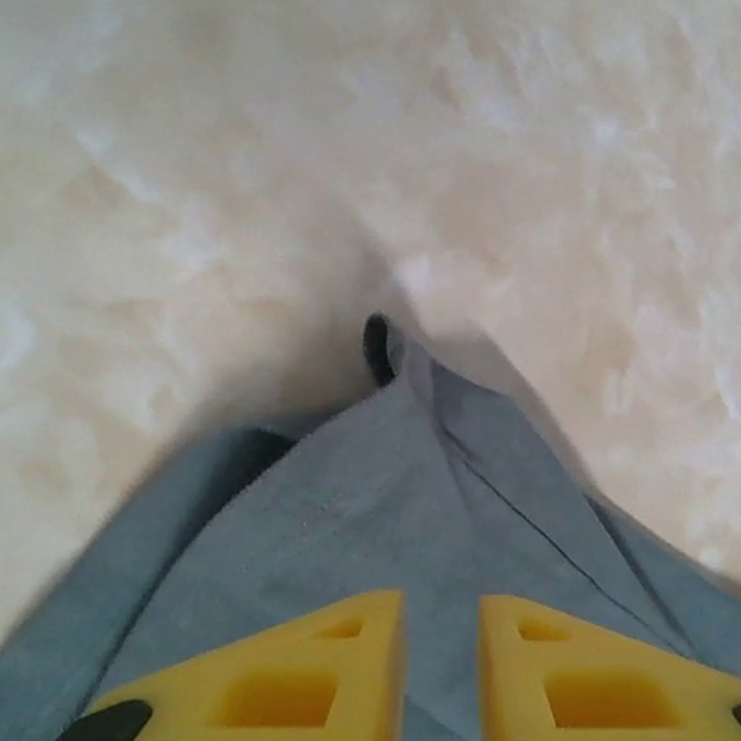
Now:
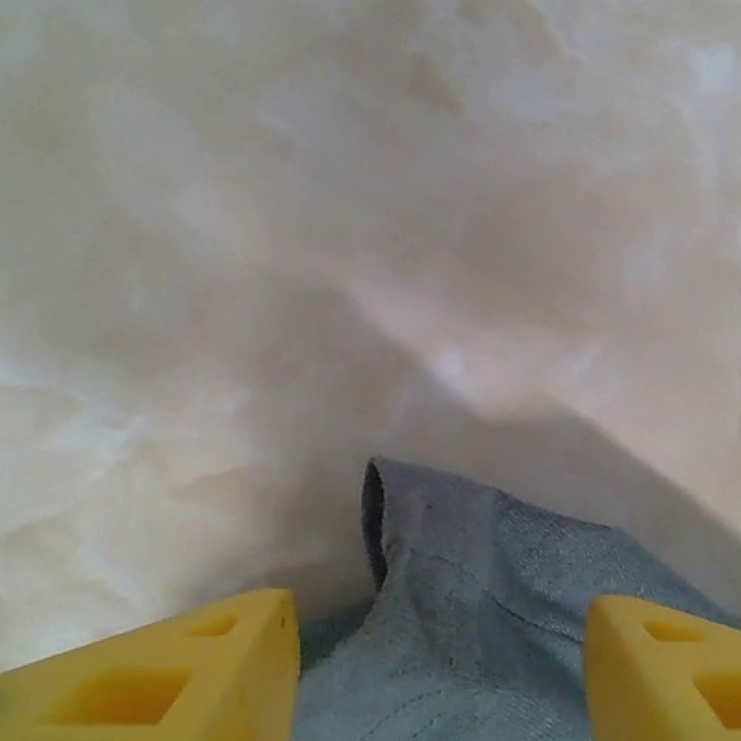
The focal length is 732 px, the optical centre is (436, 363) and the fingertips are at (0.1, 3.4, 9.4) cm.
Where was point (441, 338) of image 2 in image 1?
[420, 249]
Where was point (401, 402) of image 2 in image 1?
[387, 283]
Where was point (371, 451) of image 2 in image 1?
[371, 308]
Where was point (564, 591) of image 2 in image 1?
[472, 434]
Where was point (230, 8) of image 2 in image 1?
out of view
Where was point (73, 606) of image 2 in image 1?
[148, 364]
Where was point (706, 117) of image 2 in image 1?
[596, 159]
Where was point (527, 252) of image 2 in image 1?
[479, 210]
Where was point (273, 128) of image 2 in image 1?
[346, 85]
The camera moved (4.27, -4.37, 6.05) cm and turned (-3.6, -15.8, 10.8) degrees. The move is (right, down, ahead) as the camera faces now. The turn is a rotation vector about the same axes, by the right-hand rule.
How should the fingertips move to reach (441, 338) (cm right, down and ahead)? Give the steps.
Same point in image 1: (420, 249)
Lens distortion: small
Corrected for the turn = (420, 249) rotated by (3.6, 15.8, -10.8) degrees = (599, 183)
Parallax in x = 599 - 441 = 158 px
Pixels from centre = 599 - 436 = 163 px
Depth = (focal length * move right - pixels from centre * move ahead) / parallax = (732 * 4.27 - 163 * 6.05) / 158 = (3125.64 - 986.15) / 158 = 2139.49 / 158 = 13.5 cm
Right of the camera = (x - centre x) * depth / focal length = (441 - 436) * 13.5 / 732 = 0.1 cm
Down from the camera = (y - centre y) * depth / focal length = (338 - 363) * 13.5 / 732 = -0.5 cm
Offset = (right, down, depth) - fingertips = (0.1, -0.5, 13.5) - (0.1, 3.4, 9.4) = (0.0, -3.9, 4.1) cm
Between the fingers? no
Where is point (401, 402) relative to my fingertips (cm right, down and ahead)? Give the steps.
Same point in image 1: (387, 283)
Lens distortion: small
Corrected for the turn = (387, 283) rotated by (3.6, 15.8, -10.8) degrees = (571, 226)
Parallax in y = 226 - 402 = -176 px
Pixels from centre = 226 - 363 = -137 px
Depth = (focal length * move down - pixels from centre * move ahead) / parallax = (732 * (-4.37) - (-137) * 6.05) / (-176) = (-3198.84 - (-828.85)) / (-176) = -2369.99 / (-176) = 13.5 cm
Right of the camera = (x - centre x) * depth / focal length = (401 - 436) * 13.5 / 732 = -0.6 cm
Down from the camera = (y - centre y) * depth / focal length = (402 - 363) * 13.5 / 732 = 0.7 cm
Offset = (right, down, depth) - fingertips = (-0.6, 0.7, 13.5) - (0.1, 3.4, 9.4) = (-0.7, -2.7, 4.1) cm
Between the fingers? no
